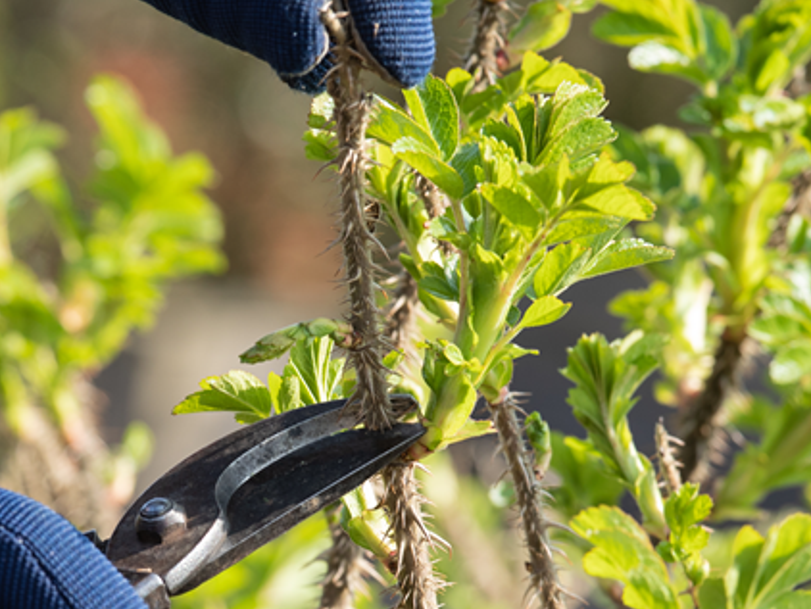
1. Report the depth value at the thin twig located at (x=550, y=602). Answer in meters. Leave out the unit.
0.52
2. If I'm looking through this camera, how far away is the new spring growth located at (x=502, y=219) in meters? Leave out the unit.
0.46
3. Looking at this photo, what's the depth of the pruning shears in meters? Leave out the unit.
0.51
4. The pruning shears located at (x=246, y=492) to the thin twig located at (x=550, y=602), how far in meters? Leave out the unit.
0.09
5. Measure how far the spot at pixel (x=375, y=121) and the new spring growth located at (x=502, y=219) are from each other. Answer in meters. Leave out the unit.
0.04
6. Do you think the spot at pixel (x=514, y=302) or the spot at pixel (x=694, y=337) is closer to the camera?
spot at pixel (x=514, y=302)
